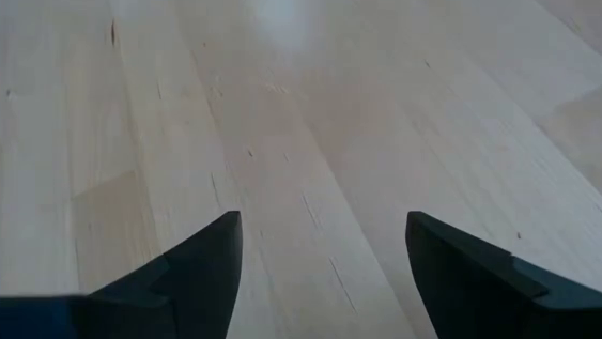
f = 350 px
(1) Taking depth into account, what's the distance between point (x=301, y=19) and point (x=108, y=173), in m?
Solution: ~0.149 meters
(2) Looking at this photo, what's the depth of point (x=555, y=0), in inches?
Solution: ~7.4 inches
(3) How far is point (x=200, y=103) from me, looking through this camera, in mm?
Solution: ~206 millimeters
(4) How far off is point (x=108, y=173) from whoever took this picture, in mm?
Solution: ~197 millimeters
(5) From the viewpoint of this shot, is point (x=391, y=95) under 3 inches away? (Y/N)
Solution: N
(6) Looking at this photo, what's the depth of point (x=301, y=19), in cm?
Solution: ~22.0 centimeters
